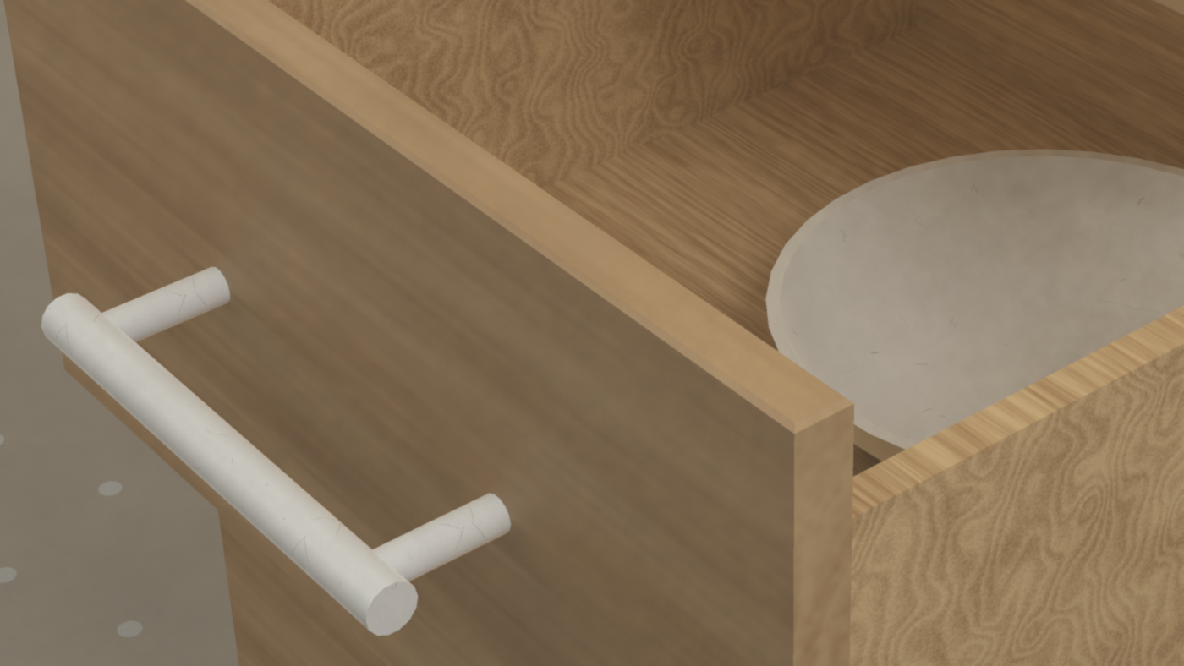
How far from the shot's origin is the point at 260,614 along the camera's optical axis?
30.13 inches

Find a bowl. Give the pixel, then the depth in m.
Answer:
(974, 281), 0.712 m

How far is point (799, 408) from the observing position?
18.26 inches

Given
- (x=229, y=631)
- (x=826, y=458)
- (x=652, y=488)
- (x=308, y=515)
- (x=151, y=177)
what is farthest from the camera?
(x=229, y=631)

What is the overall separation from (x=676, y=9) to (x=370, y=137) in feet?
0.79

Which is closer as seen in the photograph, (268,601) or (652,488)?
(652,488)

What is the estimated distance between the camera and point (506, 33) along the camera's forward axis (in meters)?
0.73

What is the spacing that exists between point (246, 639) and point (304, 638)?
0.04 m

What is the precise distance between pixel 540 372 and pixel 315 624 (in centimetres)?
23.5

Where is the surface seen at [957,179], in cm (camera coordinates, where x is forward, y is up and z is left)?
(71.6, 3.6, -8.6)

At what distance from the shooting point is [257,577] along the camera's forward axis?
75.7 centimetres

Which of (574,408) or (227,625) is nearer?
(574,408)

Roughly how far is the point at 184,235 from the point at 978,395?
18.3 centimetres

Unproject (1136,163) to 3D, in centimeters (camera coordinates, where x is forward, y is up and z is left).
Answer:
(71.2, 4.0, -12.7)

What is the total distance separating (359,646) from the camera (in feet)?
2.36

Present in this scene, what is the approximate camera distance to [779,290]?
2.211 feet

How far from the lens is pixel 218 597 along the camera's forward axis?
877 mm

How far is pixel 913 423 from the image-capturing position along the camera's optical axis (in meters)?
0.67
